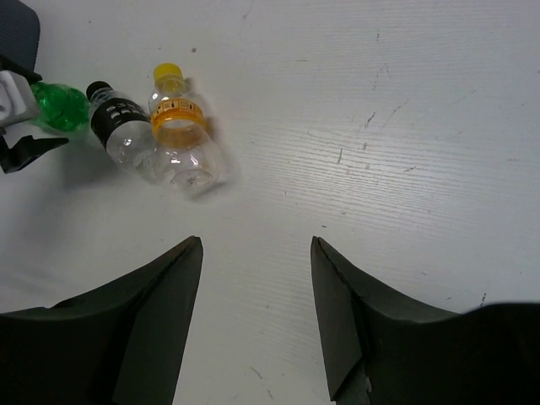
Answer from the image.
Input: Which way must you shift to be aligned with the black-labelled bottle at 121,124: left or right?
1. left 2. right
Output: 1
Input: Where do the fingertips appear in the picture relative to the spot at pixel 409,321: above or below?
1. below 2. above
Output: 2
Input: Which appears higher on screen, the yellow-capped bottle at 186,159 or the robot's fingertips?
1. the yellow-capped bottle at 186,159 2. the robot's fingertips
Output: 1
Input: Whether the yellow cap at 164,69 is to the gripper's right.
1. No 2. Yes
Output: 1
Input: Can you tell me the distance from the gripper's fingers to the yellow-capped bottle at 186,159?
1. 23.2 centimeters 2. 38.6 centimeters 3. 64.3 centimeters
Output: 1
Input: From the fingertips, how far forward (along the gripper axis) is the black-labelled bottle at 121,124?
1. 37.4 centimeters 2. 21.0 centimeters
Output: 2
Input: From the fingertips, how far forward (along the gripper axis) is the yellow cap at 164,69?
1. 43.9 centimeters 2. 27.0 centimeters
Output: 2
